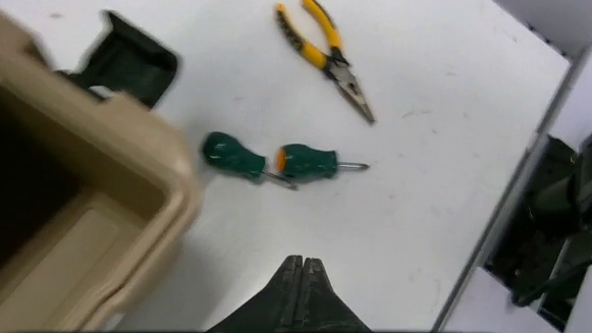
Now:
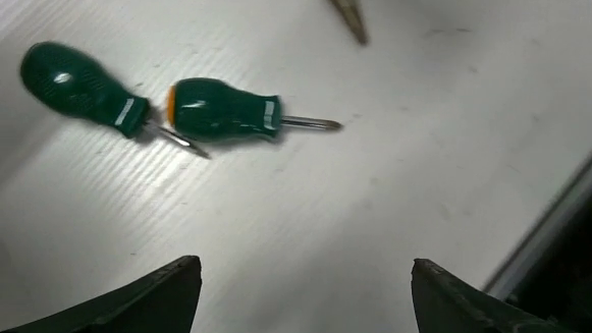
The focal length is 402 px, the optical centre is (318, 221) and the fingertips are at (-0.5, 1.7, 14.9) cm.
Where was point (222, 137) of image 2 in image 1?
[307, 174]
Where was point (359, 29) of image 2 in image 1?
[369, 114]
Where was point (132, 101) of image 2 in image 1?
[257, 158]
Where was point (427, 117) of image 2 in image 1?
[415, 159]
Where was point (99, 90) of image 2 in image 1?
[241, 153]
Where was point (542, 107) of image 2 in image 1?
[478, 148]
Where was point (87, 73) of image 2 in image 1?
[234, 145]
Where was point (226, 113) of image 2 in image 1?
[310, 160]
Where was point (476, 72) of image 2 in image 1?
[437, 133]
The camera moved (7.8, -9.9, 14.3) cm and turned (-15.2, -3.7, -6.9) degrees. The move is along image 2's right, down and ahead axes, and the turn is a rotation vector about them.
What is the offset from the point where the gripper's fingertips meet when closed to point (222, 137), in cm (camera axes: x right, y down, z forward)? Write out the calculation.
Same point in image 1: (307, 174)
Lens distortion: small
With the camera's turn undone = (307, 174) rotated by (15.2, 3.7, 6.9) degrees = (346, 60)
Parallax in x = 346 - 222 = 124 px
Pixels from centre = 346 - 318 = 28 px
Depth = (focal length * move right - pixels from centre * move ahead) / parallax = (402 * 7.8 - 28 * 14.3) / 124 = (3135.6 - 400.4) / 124 = 2735.2 / 124 = 22.1 cm
Right of the camera = (x - centre x) * depth / focal length = (222 - 318) * 22.1 / 402 = -5.3 cm
Down from the camera = (y - centre y) * depth / focal length = (137 - 221) * 22.1 / 402 = -4.6 cm
Offset = (right, down, depth) - fingertips = (-5.3, -4.6, 22.1) - (-0.5, 1.7, 14.9) = (-4.8, -6.3, 7.2) cm
If I closed now, would that point be between the fingertips? no
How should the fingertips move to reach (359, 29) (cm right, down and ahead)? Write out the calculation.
Same point in image 1: (369, 114)
Lens distortion: small
With the camera's turn undone = (369, 114) rotated by (15.2, 3.7, 6.9) degrees = (424, -4)
Parallax in x = 424 - 359 = 65 px
Pixels from centre = 424 - 318 = 106 px
Depth = (focal length * move right - pixels from centre * move ahead) / parallax = (402 * 7.8 - 106 * 14.3) / 65 = (3135.6 - 1515.8) / 65 = 1619.8 / 65 = 24.9 cm
Right of the camera ~ 2.6 cm
Down from the camera ~ -12.1 cm
Offset = (right, down, depth) - fingertips = (2.6, -12.1, 24.9) - (-0.5, 1.7, 14.9) = (3.1, -13.8, 10.0) cm
If I closed now, would that point be between the fingertips? no
